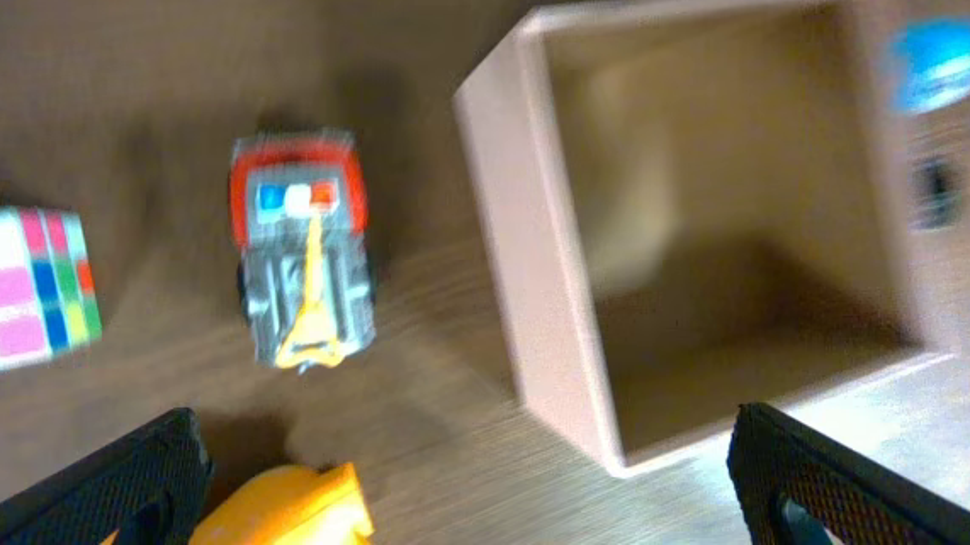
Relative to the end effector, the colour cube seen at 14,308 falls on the left.
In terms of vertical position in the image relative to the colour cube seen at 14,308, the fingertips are further down.
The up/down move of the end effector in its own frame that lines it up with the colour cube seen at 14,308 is 0.044 meters down.
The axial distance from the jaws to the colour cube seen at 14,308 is 0.106 meters.
